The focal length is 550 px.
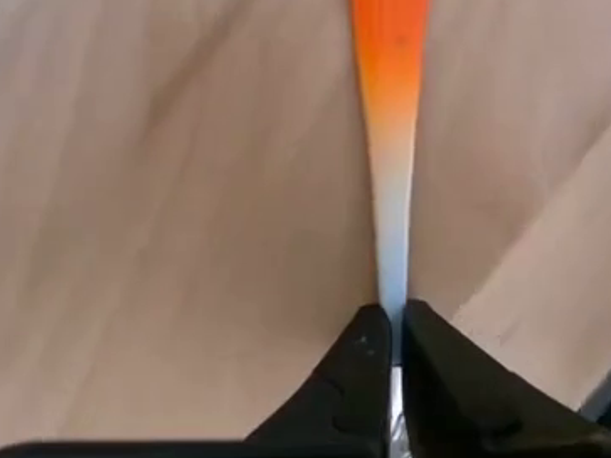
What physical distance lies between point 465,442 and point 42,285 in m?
0.071

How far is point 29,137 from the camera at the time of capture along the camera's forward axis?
0.283 ft

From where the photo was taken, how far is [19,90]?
0.277ft

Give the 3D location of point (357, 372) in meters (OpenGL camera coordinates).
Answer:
(0.007, -0.019, -0.073)

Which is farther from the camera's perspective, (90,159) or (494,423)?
(90,159)

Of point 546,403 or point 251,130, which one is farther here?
point 251,130

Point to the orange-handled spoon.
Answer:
[387, 32]

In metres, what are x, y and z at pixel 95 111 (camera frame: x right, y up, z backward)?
(-0.032, 0.018, -0.086)

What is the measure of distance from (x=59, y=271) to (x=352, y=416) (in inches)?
2.22

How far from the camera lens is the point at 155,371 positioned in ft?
0.324

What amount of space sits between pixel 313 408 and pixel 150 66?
5.7cm

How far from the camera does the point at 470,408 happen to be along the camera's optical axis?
6.3 centimetres

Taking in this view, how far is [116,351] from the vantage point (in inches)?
3.81

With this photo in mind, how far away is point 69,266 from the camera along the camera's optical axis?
92 mm

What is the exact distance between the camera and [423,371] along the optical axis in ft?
0.256

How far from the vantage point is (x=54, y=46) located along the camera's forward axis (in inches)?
3.29
